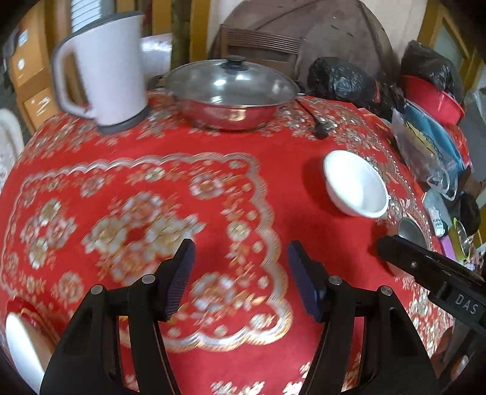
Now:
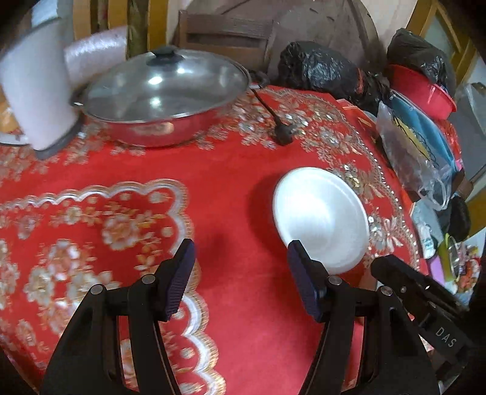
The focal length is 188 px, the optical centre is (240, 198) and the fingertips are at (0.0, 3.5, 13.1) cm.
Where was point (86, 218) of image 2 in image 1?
[170, 175]
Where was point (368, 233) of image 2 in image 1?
[388, 206]
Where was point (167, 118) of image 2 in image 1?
[241, 106]
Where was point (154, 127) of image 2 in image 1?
[230, 113]
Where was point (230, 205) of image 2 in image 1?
[290, 173]
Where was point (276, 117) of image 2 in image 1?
[315, 118]
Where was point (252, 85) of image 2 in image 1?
[298, 93]
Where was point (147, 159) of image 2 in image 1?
[222, 138]
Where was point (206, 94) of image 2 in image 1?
[264, 96]
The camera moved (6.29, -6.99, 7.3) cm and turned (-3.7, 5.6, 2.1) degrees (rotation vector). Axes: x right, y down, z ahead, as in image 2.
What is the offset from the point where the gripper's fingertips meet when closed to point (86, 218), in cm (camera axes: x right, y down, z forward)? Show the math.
Same point in image 1: (170, 175)
Lens distortion: too large to triangulate
Estimated depth ≈ 17.5 cm
Right of the camera ≈ -19.4 cm
Down from the camera ≈ 2.4 cm
Offset = (right, down, depth) − fingertips = (-19.4, 2.4, 17.5) − (0.0, 3.5, 13.1) = (-19.4, -1.1, 4.4) cm
Between the fingers? no
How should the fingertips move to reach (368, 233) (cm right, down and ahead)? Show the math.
Same point in image 1: (388, 206)
Lens distortion: too large to triangulate
Estimated depth ≈ 18.9 cm
Right of the camera ≈ 15.8 cm
Down from the camera ≈ 4.3 cm
Offset = (right, down, depth) − fingertips = (15.8, 4.3, 18.9) − (0.0, 3.5, 13.1) = (15.8, 0.8, 5.8) cm
Between the fingers? no
